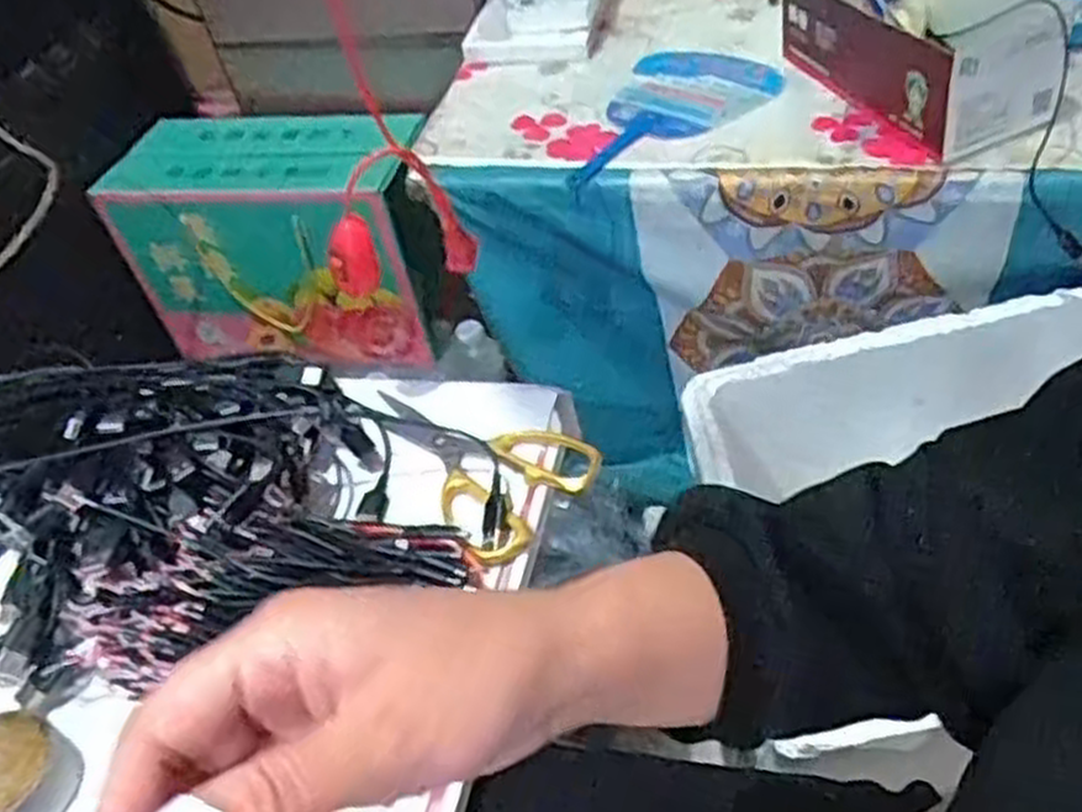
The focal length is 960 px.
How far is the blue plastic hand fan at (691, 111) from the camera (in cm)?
87.8
